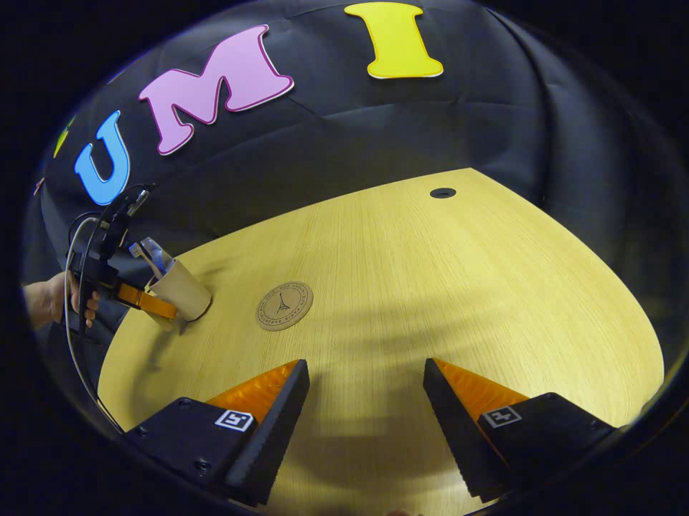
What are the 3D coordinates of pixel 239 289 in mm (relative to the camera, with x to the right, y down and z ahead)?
(-179, 60, 360)

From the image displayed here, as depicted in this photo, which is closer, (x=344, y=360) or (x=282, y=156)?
(x=344, y=360)

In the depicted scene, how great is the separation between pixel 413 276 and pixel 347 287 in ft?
0.27

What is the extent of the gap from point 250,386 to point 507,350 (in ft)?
0.64

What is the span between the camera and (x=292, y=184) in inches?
20.71

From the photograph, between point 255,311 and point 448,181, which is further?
point 448,181

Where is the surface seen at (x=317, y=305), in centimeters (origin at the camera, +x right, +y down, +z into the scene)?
(-3.3, 6.4, 27.0)

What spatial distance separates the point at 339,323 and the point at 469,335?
13.1 centimetres

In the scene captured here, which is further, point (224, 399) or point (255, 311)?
point (255, 311)

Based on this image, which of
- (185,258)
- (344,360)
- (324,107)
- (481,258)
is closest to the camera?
(344,360)

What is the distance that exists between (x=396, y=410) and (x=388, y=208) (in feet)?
1.23

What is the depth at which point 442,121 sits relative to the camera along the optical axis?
1.309 feet

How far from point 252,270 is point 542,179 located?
2.415 feet

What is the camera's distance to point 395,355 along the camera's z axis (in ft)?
0.60

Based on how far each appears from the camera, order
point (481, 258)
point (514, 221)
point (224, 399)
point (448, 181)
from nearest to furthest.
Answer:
point (224, 399) → point (481, 258) → point (514, 221) → point (448, 181)

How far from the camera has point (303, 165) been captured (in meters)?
0.49

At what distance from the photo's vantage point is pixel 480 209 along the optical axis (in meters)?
0.33

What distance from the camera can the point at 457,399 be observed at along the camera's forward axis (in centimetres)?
8.1

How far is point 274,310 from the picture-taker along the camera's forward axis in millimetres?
286

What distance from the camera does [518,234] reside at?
0.25 metres

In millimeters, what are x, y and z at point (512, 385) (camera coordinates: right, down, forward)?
(128, 112, 117)

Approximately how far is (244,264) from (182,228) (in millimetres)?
376

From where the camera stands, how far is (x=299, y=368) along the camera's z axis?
131 millimetres
